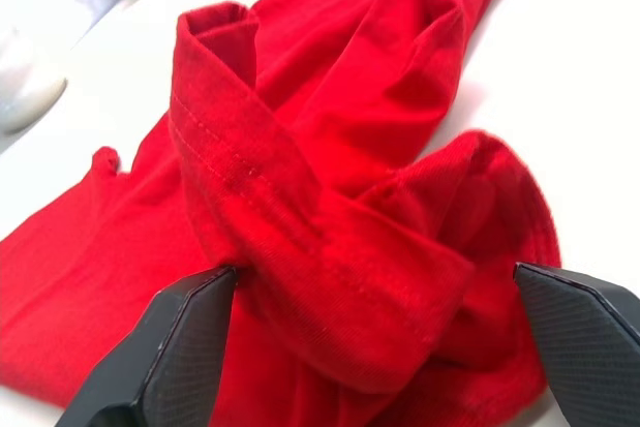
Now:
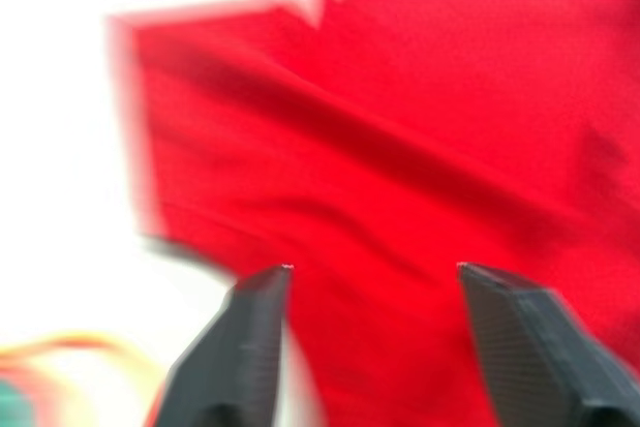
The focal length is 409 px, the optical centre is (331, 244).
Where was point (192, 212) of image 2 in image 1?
hidden
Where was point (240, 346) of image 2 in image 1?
on the gripper
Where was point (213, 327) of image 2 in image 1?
on the gripper
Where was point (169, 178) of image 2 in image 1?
hidden
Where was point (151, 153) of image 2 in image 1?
hidden
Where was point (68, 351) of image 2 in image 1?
out of view
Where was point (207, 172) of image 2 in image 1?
hidden
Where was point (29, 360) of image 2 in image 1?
out of view
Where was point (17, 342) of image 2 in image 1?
out of view
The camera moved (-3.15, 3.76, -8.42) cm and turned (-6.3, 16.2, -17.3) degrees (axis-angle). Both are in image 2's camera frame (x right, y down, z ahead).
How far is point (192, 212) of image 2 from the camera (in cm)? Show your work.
In image 1: hidden, so can't triangulate
Depth: about 21.2 cm
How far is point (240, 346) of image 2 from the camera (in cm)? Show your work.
In image 1: it moves with the camera, so can't triangulate
Depth: about 6.3 cm
